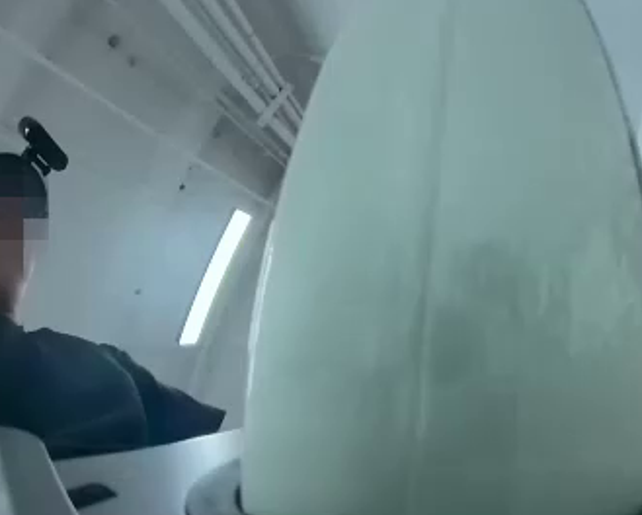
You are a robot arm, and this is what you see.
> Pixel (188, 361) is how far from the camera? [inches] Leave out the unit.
125.5
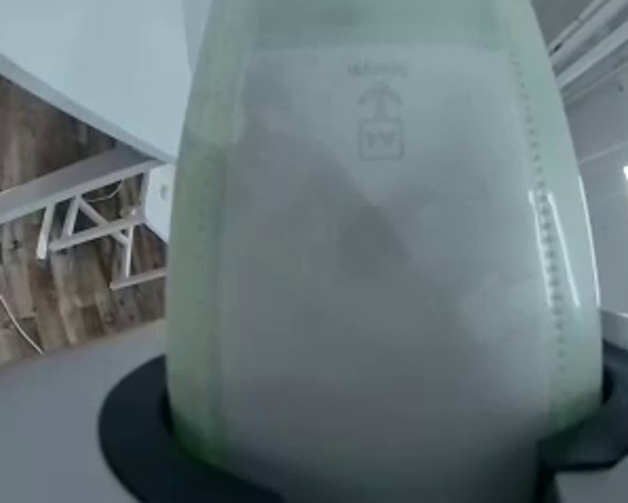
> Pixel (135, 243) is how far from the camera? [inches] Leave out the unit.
65.5
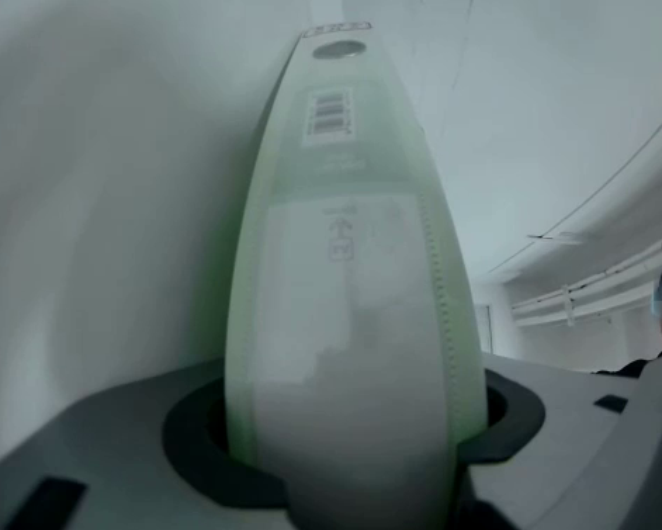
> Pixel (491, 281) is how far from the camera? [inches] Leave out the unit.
72.6
